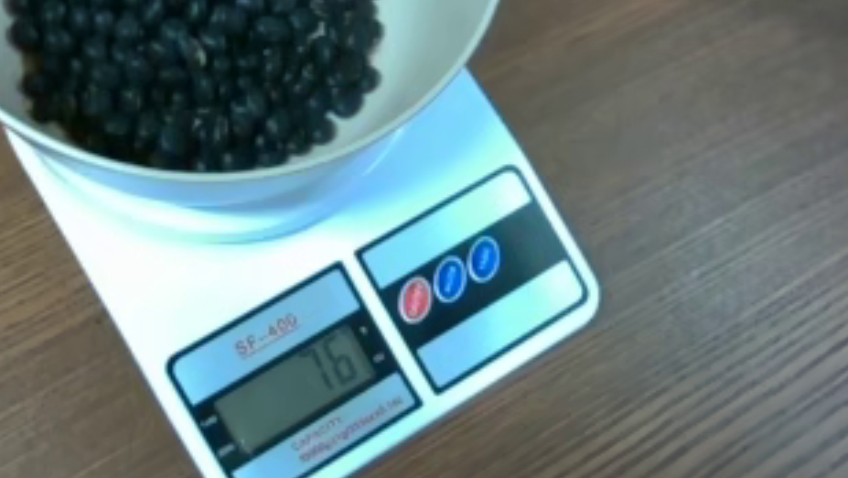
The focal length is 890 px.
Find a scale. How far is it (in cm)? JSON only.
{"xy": [322, 322], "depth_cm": 29.4}
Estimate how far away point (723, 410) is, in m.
0.329
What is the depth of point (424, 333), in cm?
30.1
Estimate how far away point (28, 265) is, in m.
0.307
